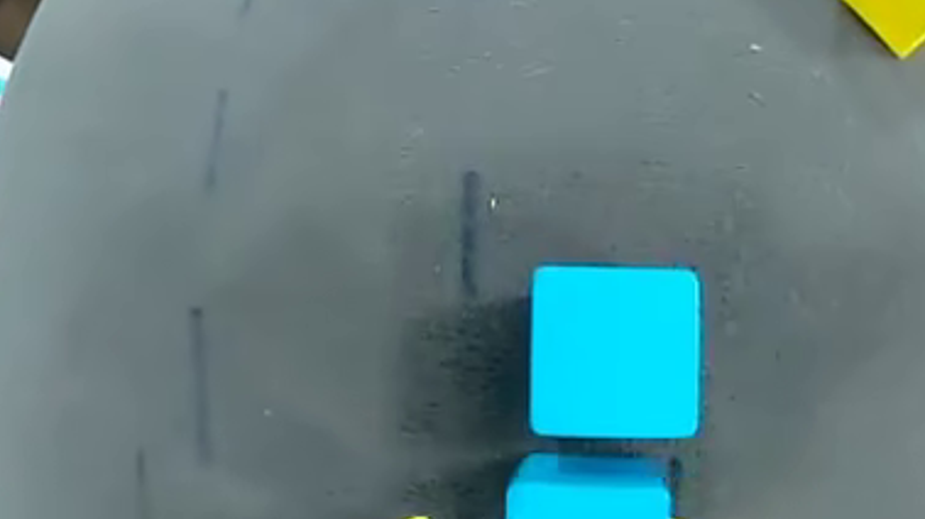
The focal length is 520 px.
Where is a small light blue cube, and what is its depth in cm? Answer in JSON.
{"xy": [612, 331], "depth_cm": 8.9}
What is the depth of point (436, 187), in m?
0.12
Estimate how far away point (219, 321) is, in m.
0.12
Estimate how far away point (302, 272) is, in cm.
12.4
